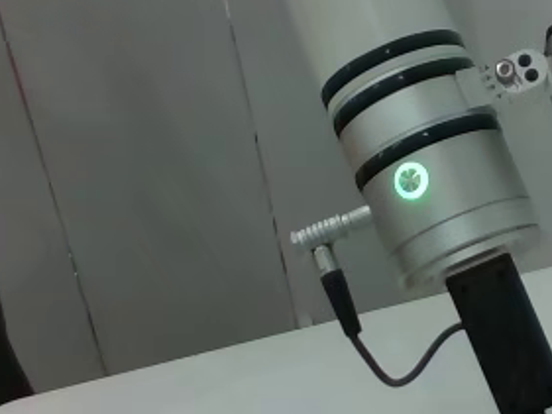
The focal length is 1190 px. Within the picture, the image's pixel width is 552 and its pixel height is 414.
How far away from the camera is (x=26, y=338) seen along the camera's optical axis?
6.795 feet

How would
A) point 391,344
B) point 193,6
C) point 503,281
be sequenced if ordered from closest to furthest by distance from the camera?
point 503,281, point 391,344, point 193,6

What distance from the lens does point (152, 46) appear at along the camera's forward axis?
1.880m

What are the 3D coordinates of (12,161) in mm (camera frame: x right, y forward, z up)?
(-415, 1957, 70)

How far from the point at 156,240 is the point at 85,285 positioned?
0.477ft

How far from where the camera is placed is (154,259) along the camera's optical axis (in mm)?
2012

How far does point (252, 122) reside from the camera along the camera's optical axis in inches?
74.98

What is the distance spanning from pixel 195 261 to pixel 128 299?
134 mm

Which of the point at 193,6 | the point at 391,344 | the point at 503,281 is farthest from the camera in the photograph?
the point at 193,6

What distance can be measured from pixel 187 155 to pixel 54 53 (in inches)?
9.98

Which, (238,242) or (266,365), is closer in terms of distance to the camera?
(266,365)

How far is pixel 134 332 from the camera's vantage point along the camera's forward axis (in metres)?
2.062

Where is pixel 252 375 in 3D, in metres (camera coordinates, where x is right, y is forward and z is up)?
(-0.015, 0.739, -0.105)

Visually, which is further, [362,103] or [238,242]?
[238,242]

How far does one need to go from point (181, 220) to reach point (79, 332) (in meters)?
0.274

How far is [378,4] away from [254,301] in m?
1.641

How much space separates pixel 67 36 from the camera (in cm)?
188.0

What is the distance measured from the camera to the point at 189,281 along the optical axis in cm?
202.1

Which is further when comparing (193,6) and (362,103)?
(193,6)

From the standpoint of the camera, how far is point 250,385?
0.728 meters

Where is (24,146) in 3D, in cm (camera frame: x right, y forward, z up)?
(-39.4, 194.7, 9.5)

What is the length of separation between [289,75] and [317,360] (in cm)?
116.3

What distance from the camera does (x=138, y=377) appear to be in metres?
0.765
